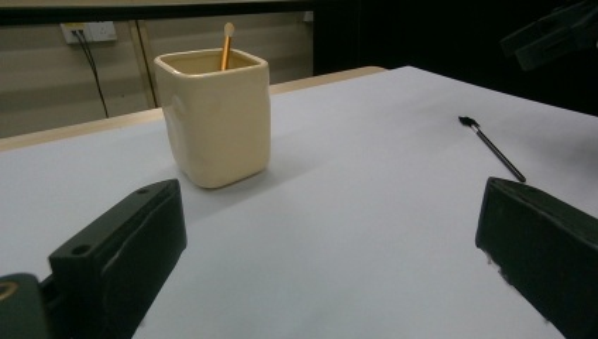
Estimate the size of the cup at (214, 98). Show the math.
Physical size ~ 13.4 cm
Edges: (209, 50), (224, 183)
Size in the image = sqrt((224 - 209)**2 + (183 - 50)**2) = 134 px
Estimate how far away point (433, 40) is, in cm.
118.9
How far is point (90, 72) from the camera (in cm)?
122.8
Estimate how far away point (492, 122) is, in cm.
44.9
